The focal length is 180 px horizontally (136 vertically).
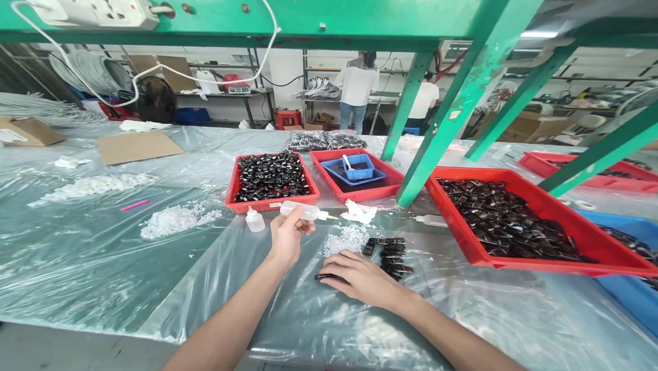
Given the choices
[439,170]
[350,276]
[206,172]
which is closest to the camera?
[350,276]

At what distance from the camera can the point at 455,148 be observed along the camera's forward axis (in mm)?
916

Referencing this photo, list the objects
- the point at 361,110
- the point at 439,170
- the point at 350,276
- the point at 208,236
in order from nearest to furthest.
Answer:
1. the point at 350,276
2. the point at 208,236
3. the point at 439,170
4. the point at 361,110

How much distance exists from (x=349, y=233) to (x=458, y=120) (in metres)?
0.377

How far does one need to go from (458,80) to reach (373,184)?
1.350ft

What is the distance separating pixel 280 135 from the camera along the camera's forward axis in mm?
1118

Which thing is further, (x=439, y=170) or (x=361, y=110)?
(x=361, y=110)

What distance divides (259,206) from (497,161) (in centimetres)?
113.6

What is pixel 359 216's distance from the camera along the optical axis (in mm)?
483

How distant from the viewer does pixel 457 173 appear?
607 millimetres

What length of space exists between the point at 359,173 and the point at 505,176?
0.423 m

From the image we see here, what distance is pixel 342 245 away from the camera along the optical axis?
40.8 centimetres

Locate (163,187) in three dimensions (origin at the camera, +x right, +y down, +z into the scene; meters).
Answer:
(-0.568, 0.012, 0.604)

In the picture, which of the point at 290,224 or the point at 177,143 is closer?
the point at 290,224

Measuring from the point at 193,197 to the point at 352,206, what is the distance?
0.494 metres

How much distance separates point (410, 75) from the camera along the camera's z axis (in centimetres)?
58.1

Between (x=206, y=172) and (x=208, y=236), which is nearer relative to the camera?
(x=208, y=236)

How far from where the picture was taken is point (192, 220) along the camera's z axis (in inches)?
18.10

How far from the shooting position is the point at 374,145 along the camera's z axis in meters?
0.989

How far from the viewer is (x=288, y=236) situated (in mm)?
280

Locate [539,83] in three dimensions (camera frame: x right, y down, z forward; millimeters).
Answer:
(611, -391, 581)

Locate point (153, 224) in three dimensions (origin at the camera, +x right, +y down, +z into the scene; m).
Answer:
(-0.449, 0.135, 0.443)

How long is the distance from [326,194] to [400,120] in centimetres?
42.6
